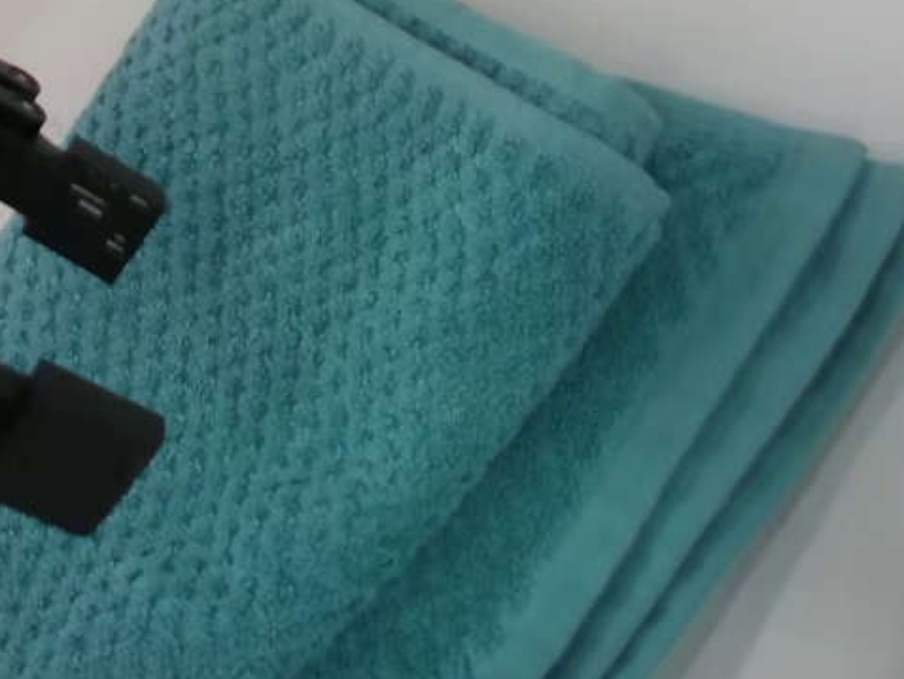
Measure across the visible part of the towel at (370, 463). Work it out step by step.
True size: about 13.5 cm
Endpoints: (114, 288), (661, 661)
Size in pixels = sqrt((661 - 114)^2 + (661 - 288)^2) = 662 px
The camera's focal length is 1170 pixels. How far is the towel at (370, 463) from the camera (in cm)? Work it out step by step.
Distance = focal length * true size / size in pixels = 1170 * 13.5 / 662 = 23.9 cm
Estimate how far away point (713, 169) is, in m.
0.243
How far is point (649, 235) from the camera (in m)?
0.237
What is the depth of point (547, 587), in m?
0.239
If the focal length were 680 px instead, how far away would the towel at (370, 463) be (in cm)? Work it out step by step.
Distance = focal length * true size / size in pixels = 680 * 13.5 / 662 = 13.9 cm
